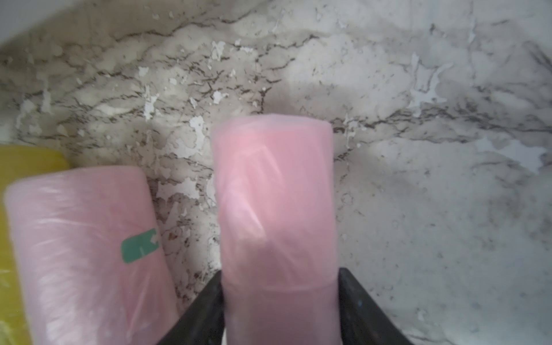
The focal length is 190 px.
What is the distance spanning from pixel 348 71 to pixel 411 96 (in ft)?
0.118

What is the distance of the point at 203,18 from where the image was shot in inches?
4.48

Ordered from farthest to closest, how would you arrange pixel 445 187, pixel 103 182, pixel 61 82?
pixel 61 82 → pixel 445 187 → pixel 103 182

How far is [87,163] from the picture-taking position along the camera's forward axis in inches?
4.81

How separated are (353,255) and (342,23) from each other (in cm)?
12.0

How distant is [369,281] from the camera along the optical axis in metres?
0.107

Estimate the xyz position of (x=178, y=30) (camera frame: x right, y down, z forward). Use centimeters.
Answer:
(-5.9, -7.8, 11.5)

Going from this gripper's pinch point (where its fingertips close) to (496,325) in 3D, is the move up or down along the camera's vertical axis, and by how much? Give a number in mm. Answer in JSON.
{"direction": "down", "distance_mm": 25}

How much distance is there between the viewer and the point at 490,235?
3.96 inches

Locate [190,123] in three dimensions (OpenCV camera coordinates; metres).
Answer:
(-0.052, -0.027, 0.115)

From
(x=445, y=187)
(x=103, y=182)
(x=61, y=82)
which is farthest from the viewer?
(x=61, y=82)

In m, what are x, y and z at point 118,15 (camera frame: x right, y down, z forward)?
(-0.098, -0.089, 0.119)

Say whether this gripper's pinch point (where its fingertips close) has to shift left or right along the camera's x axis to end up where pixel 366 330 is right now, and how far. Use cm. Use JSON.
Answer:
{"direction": "right", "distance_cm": 2.9}

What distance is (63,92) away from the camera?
4.84 inches

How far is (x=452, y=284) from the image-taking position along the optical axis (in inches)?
4.04

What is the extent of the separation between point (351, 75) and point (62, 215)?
0.143 metres

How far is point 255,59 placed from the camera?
4.38 inches

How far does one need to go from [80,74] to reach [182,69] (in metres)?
0.068

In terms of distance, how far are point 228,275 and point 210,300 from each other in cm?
1.0

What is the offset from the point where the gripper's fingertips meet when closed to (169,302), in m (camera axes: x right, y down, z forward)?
(-0.056, 0.012, 0.004)

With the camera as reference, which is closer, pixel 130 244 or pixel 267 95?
pixel 130 244

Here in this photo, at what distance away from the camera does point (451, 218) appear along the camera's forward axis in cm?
10.2

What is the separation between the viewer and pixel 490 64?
0.327 ft

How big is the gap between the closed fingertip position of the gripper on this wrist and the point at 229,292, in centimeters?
2.6

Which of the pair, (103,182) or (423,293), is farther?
(423,293)

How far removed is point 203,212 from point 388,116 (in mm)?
116

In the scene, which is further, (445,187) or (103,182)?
(445,187)
